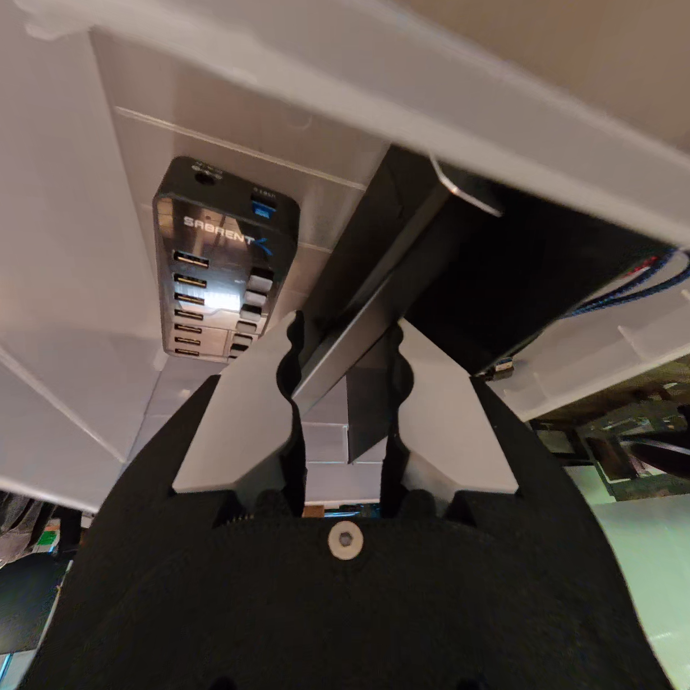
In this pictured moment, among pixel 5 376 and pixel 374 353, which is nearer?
pixel 5 376

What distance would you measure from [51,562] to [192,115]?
593.3 centimetres

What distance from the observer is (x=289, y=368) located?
10.3 cm

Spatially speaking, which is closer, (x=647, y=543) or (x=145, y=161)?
(x=145, y=161)

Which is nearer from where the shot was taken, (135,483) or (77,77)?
(135,483)

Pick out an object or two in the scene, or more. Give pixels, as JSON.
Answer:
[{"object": "clear plastic bin", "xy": [261, 93]}, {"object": "USB plug", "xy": [502, 367]}]

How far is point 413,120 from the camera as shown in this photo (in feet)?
0.132

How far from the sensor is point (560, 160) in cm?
4.5

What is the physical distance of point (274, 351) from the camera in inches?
4.11

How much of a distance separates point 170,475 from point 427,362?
0.079m

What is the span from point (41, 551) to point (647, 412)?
6947 mm

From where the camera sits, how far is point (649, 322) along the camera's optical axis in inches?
6.57

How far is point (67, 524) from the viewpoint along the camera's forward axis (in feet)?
7.098

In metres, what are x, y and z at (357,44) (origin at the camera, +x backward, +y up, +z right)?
(-0.037, 0.039, 0.002)

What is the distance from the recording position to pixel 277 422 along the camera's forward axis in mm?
77

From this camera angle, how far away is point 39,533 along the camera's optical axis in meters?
1.344

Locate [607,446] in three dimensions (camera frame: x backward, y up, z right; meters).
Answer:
(-3.256, -1.142, 2.953)
